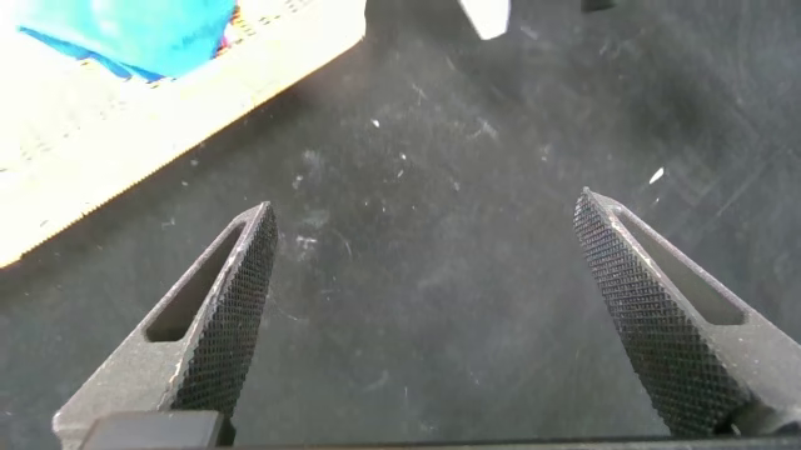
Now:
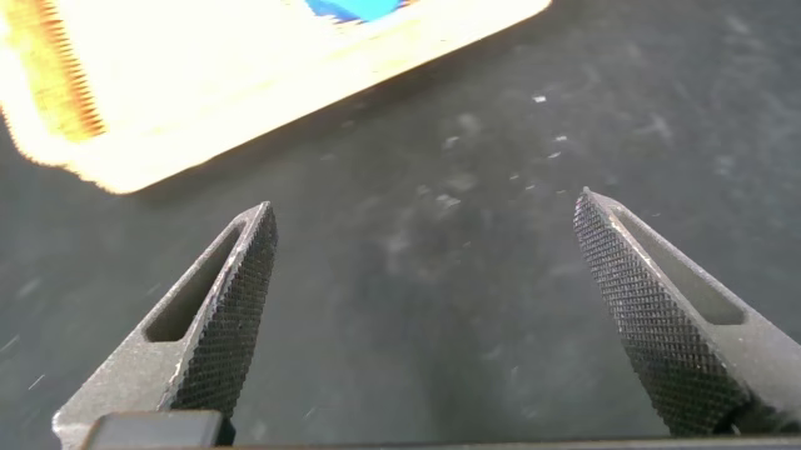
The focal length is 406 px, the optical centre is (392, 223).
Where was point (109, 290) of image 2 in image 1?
out of view
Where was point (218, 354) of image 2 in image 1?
on the gripper
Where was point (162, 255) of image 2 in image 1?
out of view
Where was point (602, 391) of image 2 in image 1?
[490, 385]
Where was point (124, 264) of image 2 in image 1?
out of view
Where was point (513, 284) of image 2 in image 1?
[387, 307]
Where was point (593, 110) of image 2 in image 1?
[427, 125]
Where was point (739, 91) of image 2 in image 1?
[542, 88]
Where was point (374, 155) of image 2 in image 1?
[220, 210]
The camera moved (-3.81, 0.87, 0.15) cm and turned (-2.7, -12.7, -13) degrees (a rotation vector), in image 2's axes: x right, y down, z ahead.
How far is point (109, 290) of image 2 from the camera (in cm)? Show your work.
In image 1: out of view, so can't triangulate
Depth ≈ 29.8 cm
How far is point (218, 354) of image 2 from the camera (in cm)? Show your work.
In image 1: it moves with the camera, so can't triangulate
Depth ≈ 8.6 cm
